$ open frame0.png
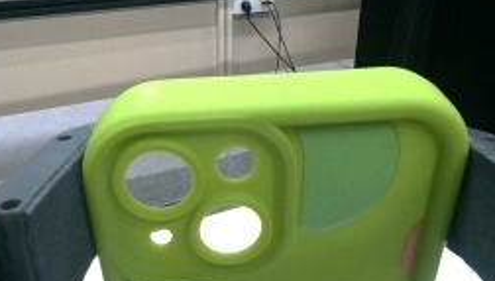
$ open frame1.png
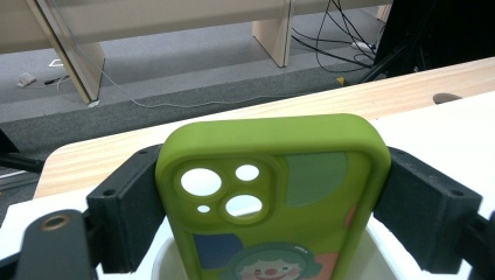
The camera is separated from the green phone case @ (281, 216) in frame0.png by 81 mm.
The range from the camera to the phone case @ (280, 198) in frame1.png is 75 mm.
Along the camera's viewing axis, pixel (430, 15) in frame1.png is 1092 mm out.
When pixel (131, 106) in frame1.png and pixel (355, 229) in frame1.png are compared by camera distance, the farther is pixel (131, 106) in frame1.png.
